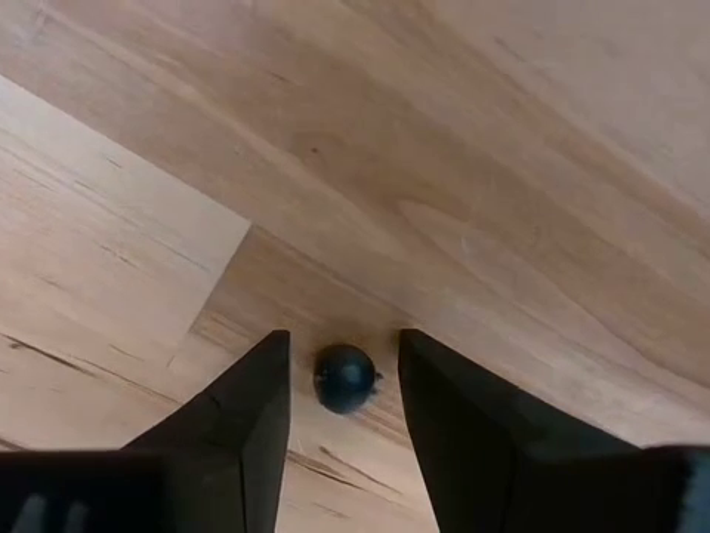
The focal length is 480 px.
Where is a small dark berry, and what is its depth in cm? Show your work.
Location: (343, 378)
Endpoints: (348, 345), (348, 413)
Apparent size = 413 - 345 = 68 px
True size ~ 1.6 cm
Depth = focal length * true size / apparent size = 480 * 1.6 / 68 = 11.3 cm
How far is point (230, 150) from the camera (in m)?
0.10
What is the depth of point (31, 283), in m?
0.11
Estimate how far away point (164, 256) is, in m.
0.11
